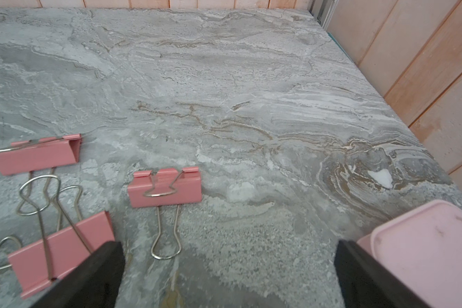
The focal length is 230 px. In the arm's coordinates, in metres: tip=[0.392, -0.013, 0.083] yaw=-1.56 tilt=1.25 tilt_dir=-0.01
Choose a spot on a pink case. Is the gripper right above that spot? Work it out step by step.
Pink case: at (459, 258)
Going straight down, the gripper lands at: (223, 293)
Error right in the picture ≈ 0.147 m
Error up in the picture ≈ 0.016 m
Picture right, in the arm's axes = (cos(yaw), sin(yaw)) = (cos(-1.56), sin(-1.56)) = (0.011, -1.000)
Picture up, in the arm's axes = (-sin(yaw), cos(yaw)) = (1.000, 0.011)
Move = error right * picture right + error up * picture up = 0.147 * (0.011, -1.000) + 0.016 * (1.000, 0.011) = (0.018, -0.147) m
Target = tip + move = (0.392, -0.013) + (0.018, -0.147) = (0.410, -0.160) m
Distance to move = sqrt(0.018^2 + (-0.147)^2) = 0.148 m
Lined up (within 0.02 m)? 0.148 >= 0.02, so no
